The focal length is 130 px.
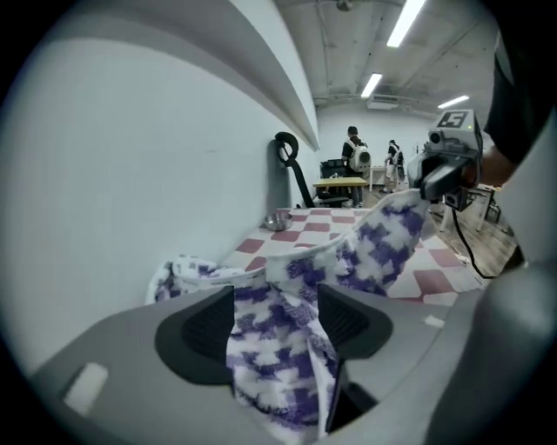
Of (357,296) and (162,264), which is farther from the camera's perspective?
(162,264)

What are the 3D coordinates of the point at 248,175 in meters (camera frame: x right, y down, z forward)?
(-0.109, -0.181, 0.476)

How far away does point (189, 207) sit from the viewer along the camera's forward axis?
0.831 ft

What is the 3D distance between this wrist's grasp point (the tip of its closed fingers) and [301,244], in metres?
0.199

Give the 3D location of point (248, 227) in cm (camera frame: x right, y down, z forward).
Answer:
(-10.5, 1.7, 46.9)

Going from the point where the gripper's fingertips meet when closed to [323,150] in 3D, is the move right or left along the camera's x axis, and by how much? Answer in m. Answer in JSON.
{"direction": "right", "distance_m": 1.562}

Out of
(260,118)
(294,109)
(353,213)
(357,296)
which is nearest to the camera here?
(357,296)

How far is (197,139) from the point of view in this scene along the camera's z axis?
0.837ft

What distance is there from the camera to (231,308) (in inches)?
2.91

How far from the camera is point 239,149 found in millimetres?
415

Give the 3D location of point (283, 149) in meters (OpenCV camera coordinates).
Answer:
(0.038, -0.461, 0.754)

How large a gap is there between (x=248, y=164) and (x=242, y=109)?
226 mm

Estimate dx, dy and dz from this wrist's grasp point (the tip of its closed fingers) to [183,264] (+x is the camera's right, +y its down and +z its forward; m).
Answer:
(-0.191, 0.029, 0.107)

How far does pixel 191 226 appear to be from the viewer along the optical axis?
25.7cm

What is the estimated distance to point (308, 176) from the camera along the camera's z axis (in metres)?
1.767

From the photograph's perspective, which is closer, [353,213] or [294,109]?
[353,213]

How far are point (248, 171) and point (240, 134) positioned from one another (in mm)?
142

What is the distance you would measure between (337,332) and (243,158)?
508 mm

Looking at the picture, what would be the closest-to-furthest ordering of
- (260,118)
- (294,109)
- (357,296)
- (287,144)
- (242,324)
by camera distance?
(357,296) < (242,324) < (260,118) < (287,144) < (294,109)

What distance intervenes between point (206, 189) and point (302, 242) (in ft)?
0.888

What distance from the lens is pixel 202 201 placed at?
0.941 feet

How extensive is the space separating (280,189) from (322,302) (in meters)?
0.777

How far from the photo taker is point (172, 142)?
0.657 ft

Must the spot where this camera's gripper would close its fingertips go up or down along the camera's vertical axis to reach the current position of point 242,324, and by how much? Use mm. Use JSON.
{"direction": "down", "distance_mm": 81}

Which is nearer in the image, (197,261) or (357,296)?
(357,296)

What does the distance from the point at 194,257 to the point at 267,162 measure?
0.549m

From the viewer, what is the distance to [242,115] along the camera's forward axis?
41.0cm
